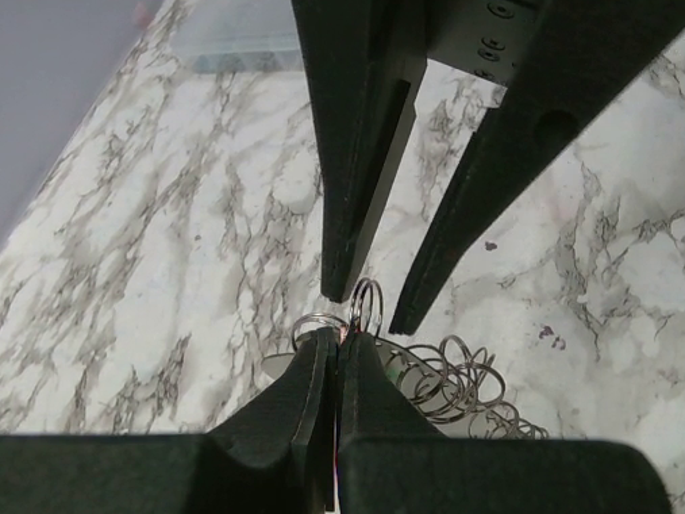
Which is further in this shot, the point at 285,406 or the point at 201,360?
the point at 201,360

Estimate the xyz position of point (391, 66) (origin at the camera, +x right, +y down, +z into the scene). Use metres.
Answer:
(0.010, -0.040, 0.112)

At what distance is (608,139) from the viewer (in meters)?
0.40

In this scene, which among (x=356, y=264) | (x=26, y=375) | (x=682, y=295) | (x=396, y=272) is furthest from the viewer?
(x=26, y=375)

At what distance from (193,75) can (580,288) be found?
21.26 inches

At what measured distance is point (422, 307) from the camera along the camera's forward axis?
144 millimetres

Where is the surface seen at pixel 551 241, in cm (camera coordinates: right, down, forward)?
(14.9, -1.1, 37.0)

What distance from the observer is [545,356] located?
1.077 ft

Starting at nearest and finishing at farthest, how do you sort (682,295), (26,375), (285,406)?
(285,406)
(682,295)
(26,375)

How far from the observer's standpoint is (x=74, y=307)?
522mm

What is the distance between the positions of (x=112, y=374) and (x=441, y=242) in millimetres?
410

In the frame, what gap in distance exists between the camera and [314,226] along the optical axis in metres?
0.46

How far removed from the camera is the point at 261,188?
513 mm

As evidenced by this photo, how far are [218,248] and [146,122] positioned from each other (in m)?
0.26

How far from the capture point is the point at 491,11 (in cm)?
11.8

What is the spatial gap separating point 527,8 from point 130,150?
0.60 metres

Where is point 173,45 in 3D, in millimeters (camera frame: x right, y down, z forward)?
(-213, -266, 685)

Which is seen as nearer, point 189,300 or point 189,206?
point 189,300

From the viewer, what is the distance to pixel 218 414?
39.5 centimetres

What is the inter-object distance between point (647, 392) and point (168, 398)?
13.42 inches

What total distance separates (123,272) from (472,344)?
1.141 feet

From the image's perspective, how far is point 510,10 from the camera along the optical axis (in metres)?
0.11
